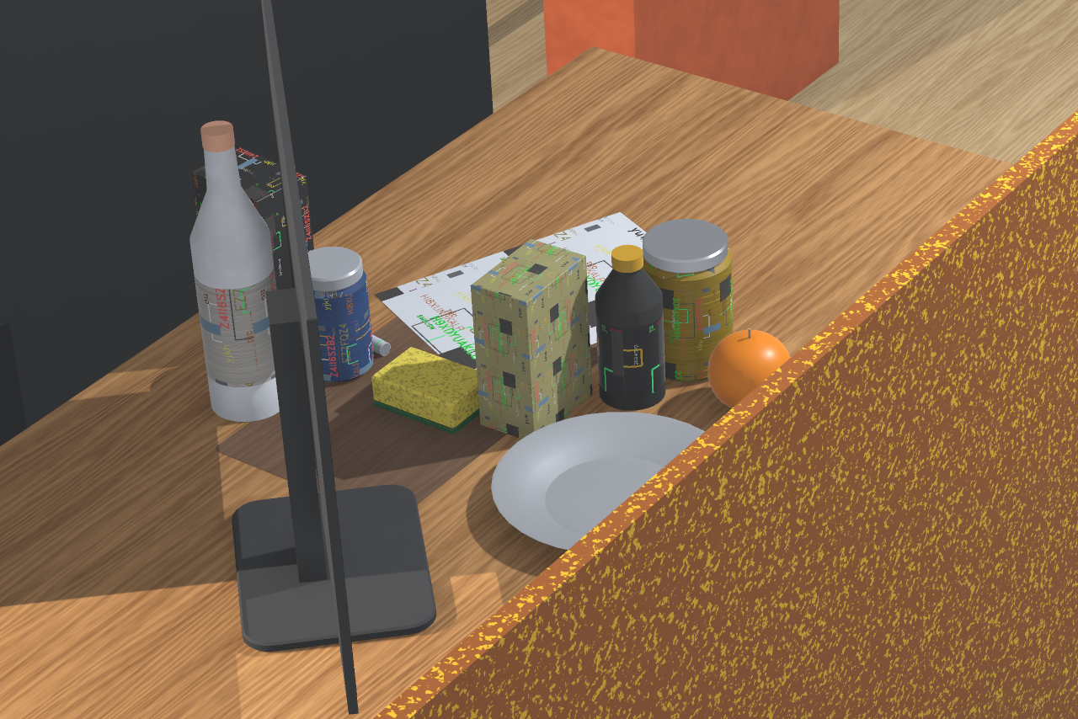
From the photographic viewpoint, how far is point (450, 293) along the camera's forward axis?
3.05m

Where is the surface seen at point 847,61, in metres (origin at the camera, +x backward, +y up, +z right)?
(-5.250, 0.526, 0.546)

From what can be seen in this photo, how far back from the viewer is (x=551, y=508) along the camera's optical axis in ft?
8.92

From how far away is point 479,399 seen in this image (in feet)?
9.28

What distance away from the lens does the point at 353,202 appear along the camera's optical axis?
137.66 inches

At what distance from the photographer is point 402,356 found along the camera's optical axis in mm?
2890

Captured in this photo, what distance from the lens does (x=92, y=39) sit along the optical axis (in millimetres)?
3044

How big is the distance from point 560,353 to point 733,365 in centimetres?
16.3

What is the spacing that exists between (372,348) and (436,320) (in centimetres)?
10.3

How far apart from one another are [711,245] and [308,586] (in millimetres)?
526

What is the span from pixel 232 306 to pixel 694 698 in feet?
2.45

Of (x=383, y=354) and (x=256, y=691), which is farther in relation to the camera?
(x=383, y=354)

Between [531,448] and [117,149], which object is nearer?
[531,448]

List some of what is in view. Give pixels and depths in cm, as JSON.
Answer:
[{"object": "box", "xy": [531, 338], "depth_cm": 275.5}, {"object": "bottle", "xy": [630, 334], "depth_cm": 280.8}]

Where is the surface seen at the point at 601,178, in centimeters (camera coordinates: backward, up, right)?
(-324.2, 19.7, 6.9)

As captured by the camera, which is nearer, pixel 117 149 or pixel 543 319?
pixel 543 319

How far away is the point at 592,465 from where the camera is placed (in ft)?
9.10

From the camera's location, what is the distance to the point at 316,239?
3161 millimetres
